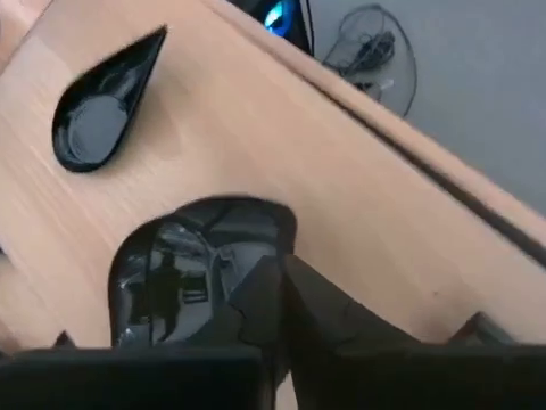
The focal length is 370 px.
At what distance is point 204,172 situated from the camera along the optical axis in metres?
0.198

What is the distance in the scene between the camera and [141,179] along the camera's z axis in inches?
8.10

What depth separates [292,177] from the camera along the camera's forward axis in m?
0.188

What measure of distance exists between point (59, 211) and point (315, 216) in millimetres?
154

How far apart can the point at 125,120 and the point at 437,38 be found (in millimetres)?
1180

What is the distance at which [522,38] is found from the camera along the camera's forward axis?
3.543 ft

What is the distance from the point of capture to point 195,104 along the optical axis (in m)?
0.203

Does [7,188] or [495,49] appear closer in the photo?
[7,188]

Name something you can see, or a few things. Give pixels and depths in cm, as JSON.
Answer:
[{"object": "rounded dish", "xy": [191, 268], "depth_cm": 14.4}]

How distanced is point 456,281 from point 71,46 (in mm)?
254

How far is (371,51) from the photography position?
1.149 meters

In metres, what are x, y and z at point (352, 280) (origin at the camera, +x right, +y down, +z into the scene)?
(0.037, 0.036, 0.178)

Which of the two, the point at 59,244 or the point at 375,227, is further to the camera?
the point at 59,244

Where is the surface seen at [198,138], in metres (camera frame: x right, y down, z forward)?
(-0.041, -0.036, 0.200)

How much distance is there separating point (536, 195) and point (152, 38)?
1.151m

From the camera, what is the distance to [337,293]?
80 millimetres

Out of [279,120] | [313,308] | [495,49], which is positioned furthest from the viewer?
[495,49]

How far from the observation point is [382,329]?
0.214 feet
